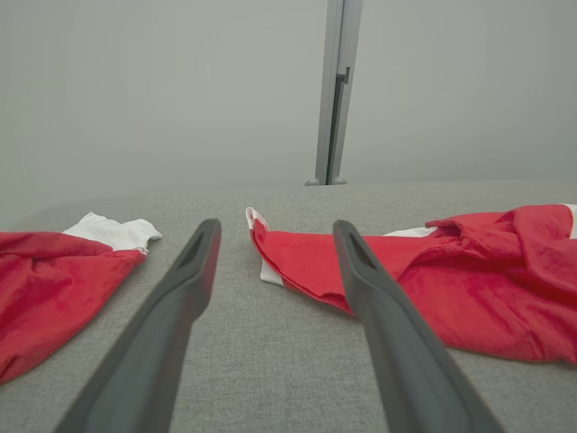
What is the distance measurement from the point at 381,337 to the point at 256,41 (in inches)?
24.49

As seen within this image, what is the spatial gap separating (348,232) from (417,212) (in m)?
0.311

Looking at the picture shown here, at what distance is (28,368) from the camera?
19.9cm

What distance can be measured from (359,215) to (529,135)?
676mm

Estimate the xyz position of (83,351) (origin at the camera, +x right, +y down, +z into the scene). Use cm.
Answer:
(-15.2, 10.1, 21.5)

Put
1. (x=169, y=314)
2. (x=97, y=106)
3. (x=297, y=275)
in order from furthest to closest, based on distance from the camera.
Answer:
1. (x=97, y=106)
2. (x=297, y=275)
3. (x=169, y=314)

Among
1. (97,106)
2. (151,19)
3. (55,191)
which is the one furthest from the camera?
(55,191)

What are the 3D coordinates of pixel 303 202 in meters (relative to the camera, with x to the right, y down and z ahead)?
(0.021, -0.018, 0.398)

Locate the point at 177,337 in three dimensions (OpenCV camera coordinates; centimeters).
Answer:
(-2.6, 2.8, 6.8)

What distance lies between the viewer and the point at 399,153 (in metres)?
0.727

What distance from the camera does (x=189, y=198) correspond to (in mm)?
422

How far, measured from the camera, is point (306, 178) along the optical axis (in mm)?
739

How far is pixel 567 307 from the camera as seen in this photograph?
207mm

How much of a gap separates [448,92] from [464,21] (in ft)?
0.464

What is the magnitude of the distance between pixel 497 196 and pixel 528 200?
0.134 ft

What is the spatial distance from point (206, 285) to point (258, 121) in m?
0.609

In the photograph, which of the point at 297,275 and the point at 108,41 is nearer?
the point at 297,275

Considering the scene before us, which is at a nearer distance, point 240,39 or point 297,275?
point 297,275

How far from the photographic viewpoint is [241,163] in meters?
0.696

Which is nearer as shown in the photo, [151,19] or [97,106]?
[151,19]

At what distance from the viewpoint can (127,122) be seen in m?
0.614

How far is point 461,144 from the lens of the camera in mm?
728

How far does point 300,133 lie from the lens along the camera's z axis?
0.673 m
